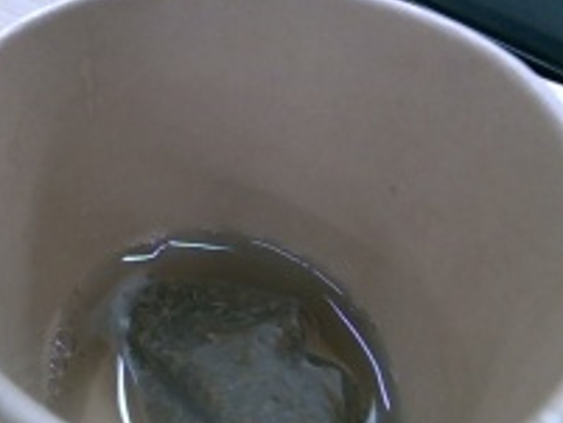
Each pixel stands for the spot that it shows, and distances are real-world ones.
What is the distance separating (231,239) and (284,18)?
2.66 inches

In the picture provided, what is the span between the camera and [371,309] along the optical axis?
0.449 feet

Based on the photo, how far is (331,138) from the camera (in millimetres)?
120

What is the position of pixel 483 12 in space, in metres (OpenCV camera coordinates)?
(0.260, -0.264, 0.851)

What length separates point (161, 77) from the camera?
0.11 meters

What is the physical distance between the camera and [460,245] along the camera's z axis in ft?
0.33

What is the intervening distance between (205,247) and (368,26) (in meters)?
0.08

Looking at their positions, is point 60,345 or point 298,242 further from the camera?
point 298,242

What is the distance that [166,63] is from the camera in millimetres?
107

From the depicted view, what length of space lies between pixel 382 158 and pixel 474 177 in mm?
21

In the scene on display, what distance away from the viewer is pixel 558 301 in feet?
0.26

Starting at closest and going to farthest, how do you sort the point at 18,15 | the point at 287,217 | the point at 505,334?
the point at 505,334, the point at 287,217, the point at 18,15

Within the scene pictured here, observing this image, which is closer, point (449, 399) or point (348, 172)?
point (449, 399)

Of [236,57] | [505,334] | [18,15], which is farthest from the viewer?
[18,15]

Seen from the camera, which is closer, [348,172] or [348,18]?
[348,18]

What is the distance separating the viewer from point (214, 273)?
15.0 centimetres

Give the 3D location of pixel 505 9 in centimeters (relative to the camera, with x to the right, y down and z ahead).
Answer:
(28.9, -26.8, 85.7)

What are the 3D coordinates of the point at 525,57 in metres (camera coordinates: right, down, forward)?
(0.304, -0.199, 0.840)

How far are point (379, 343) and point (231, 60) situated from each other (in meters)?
0.07

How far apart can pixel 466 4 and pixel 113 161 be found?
83.5cm

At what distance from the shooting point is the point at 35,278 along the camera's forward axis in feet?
0.34

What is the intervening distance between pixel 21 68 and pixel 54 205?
3.2 cm

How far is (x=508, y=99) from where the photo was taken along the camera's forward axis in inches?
3.49
